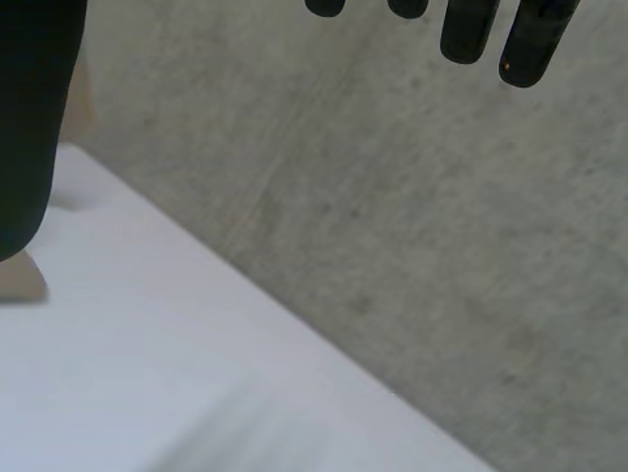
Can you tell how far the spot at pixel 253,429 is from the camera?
approximately 19.6 in

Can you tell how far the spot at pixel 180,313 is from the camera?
approximately 23.4 in

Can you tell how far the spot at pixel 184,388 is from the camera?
approximately 19.6 in

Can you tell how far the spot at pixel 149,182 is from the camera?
approximately 30.8 in

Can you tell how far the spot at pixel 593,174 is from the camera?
approximately 23.4 in

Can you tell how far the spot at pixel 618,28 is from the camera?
approximately 22.3 in

